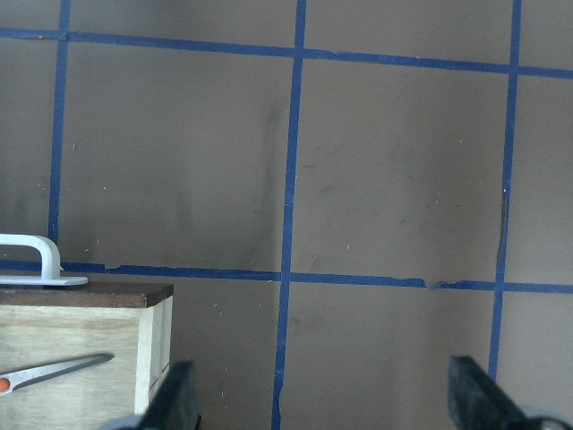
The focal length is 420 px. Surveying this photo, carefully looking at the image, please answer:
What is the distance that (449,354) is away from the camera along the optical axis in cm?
45.9

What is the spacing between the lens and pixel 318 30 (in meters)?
0.434

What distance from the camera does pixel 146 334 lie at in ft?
0.908

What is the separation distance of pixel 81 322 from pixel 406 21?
42.2 centimetres

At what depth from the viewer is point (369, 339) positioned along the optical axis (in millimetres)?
453

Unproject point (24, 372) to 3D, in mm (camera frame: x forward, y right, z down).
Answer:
(313, -199, 118)

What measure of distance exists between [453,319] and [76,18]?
0.507 metres

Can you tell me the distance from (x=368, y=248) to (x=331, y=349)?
117 millimetres

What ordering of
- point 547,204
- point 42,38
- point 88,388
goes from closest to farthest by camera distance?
point 88,388, point 42,38, point 547,204

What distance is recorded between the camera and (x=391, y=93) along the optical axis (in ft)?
1.448

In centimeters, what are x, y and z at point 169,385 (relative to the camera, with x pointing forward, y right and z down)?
(12.6, -3.6, 5.1)

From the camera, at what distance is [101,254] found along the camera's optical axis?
0.433 metres

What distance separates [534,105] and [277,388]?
1.362 ft

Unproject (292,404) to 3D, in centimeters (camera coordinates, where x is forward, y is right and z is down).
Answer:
(45.1, 0.5, 20.4)

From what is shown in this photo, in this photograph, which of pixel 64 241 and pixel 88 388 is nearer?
pixel 88 388

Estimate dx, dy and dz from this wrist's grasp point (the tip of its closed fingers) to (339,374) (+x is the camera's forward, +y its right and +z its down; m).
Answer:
(0.292, 0.045, 0.114)

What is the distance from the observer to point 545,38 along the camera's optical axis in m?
0.448

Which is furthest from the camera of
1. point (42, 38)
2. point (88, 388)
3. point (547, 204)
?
point (547, 204)

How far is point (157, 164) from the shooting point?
43.1cm

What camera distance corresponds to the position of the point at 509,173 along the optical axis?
453mm

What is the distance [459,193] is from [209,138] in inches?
10.83

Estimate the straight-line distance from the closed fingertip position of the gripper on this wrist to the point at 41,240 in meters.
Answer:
0.228

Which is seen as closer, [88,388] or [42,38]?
[88,388]

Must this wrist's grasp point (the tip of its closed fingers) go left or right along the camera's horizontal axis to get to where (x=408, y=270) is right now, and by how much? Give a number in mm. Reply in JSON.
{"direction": "right", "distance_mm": 119}

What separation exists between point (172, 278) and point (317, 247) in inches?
6.16

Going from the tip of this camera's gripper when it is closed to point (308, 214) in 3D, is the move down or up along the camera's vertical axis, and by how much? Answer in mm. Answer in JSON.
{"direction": "up", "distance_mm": 60}
